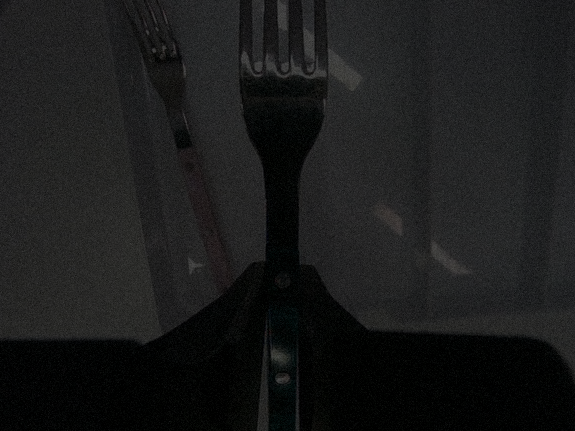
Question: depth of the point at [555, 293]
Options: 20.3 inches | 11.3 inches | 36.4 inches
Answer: 11.3 inches

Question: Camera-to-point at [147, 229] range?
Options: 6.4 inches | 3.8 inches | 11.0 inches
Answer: 11.0 inches

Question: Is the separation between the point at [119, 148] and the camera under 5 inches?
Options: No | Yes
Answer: No

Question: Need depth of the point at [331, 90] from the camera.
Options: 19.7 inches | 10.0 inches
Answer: 10.0 inches

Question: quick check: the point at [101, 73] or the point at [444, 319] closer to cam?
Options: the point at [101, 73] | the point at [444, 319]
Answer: the point at [101, 73]

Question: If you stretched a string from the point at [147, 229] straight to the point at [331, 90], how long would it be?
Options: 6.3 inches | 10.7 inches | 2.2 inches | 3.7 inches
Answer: 6.3 inches

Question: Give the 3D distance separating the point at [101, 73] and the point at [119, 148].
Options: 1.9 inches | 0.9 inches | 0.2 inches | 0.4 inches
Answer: 1.9 inches

